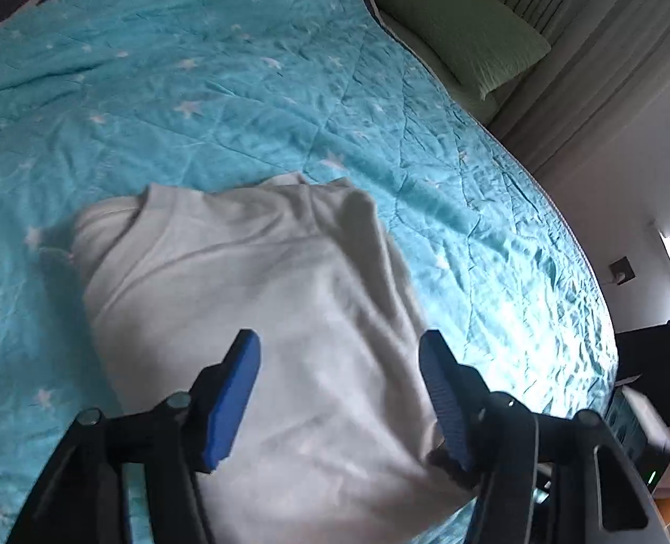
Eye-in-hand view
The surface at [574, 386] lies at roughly 34 cm from the camera.
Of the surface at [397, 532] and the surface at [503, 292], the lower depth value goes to the surface at [397, 532].
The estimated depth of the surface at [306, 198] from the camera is 24 cm.
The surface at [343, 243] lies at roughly 23 cm from the camera.
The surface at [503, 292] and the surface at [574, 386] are 19 cm apart.
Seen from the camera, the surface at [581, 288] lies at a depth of 43 cm.
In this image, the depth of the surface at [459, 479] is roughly 17 cm.
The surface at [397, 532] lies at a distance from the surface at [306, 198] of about 24 cm.
